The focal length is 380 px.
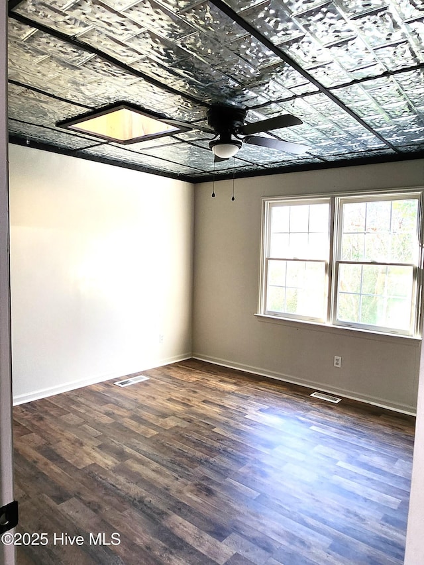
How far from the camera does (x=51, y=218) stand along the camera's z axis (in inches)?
159

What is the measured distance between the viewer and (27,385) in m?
3.93

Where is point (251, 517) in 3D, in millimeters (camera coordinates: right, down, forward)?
(240, 1435, 2309)

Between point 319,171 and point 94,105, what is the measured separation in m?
2.69

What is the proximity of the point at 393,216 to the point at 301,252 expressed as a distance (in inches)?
44.3

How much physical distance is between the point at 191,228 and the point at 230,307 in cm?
134

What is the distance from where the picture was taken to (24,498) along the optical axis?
2400 millimetres

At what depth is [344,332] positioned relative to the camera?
4324 mm

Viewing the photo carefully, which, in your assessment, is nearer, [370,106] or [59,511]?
[59,511]

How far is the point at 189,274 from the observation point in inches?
229

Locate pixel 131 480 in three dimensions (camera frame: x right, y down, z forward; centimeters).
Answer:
(-56, 139, 265)

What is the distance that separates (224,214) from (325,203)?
148cm

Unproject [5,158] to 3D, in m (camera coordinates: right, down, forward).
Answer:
(-0.42, -0.25, 0.76)

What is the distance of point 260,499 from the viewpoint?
2.49 metres

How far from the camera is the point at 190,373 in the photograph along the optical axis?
5047 millimetres

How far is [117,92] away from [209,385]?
3.33 metres

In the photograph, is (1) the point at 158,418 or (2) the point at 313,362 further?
(2) the point at 313,362

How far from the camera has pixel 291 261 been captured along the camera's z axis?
4.81m

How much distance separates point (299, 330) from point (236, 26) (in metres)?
3.54

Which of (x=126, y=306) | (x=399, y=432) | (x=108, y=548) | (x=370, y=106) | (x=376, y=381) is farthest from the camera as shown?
(x=126, y=306)

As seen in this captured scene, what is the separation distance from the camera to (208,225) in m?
5.59

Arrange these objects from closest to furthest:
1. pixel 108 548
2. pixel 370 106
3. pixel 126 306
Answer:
1. pixel 108 548
2. pixel 370 106
3. pixel 126 306
